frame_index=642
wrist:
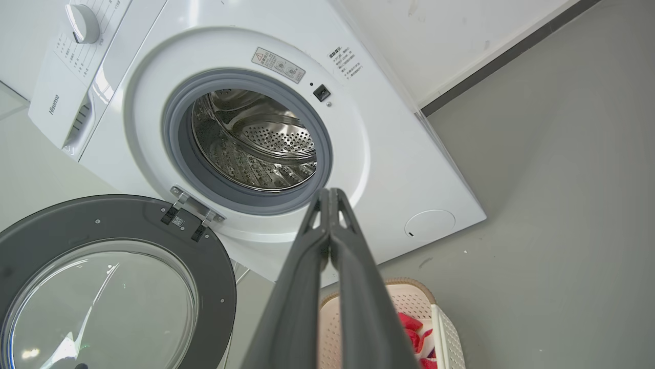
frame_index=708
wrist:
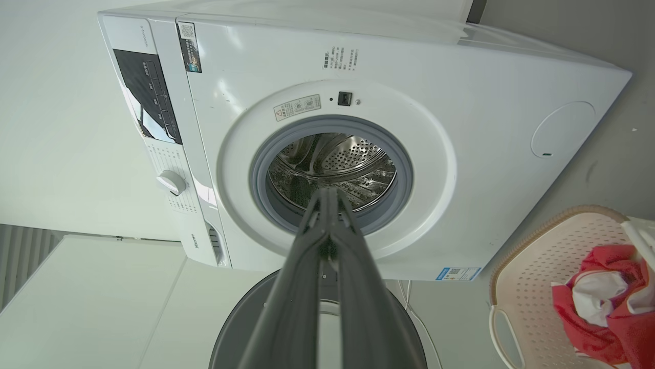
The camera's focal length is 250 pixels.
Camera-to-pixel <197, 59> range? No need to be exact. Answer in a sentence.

The distance between the lens and pixel <197, 59> is 359 mm.

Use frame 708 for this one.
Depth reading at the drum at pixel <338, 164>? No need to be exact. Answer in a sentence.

The range from the camera to the drum at pixel <338, 164> is 941 mm.

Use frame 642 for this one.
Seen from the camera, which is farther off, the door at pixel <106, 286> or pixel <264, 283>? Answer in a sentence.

Depth comparison of the door at pixel <106, 286> and pixel <264, 283>: the farther is pixel <264, 283>.

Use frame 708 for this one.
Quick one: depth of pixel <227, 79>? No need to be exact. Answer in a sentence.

In camera coordinates, pixel <227, 79> has a depth of 377 mm.

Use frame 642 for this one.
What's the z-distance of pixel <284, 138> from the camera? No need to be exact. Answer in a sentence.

The depth of pixel <284, 138> is 904 mm.

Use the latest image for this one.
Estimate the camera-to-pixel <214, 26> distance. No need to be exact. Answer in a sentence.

The distance from the camera to pixel <214, 26> is 332 mm.

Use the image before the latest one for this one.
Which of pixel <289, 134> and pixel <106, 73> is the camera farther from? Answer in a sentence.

Given pixel <289, 134> and pixel <106, 73>, the farther one from the lens is pixel <289, 134>.

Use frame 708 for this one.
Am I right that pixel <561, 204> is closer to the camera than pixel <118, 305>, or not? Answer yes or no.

Yes.

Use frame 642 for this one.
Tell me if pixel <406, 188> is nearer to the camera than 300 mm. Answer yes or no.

No.

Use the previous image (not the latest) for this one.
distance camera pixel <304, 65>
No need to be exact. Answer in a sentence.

The camera is separated from pixel <304, 65> by 396 mm.

